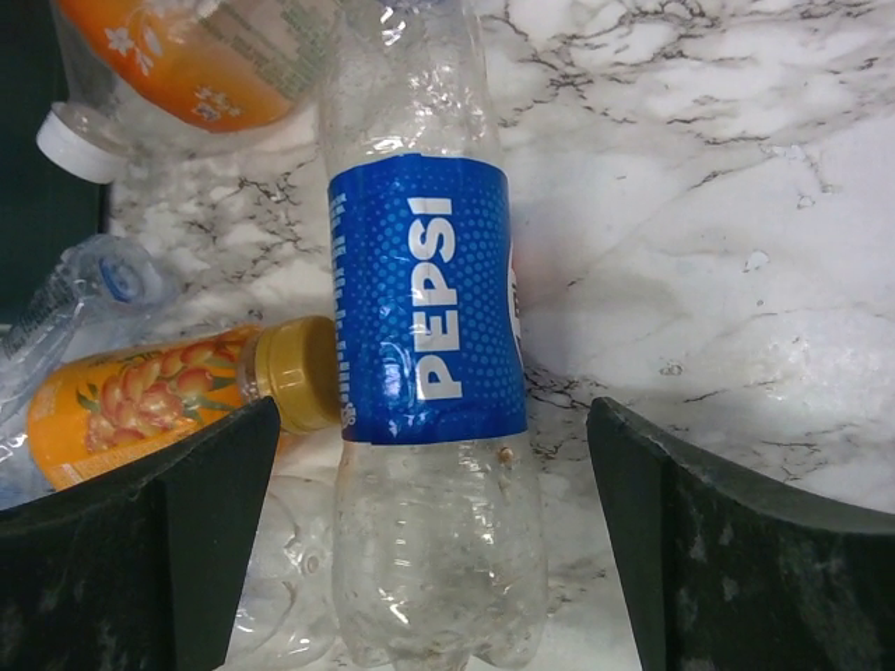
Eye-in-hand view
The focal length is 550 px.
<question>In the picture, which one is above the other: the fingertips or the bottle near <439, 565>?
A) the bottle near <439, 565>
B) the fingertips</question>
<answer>B</answer>
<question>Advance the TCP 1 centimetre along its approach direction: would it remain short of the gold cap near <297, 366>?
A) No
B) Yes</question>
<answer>B</answer>
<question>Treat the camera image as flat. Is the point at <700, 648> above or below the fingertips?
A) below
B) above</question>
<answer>A</answer>
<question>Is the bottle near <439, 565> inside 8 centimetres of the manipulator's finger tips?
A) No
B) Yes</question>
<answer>B</answer>
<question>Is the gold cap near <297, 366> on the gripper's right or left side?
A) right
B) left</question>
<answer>B</answer>
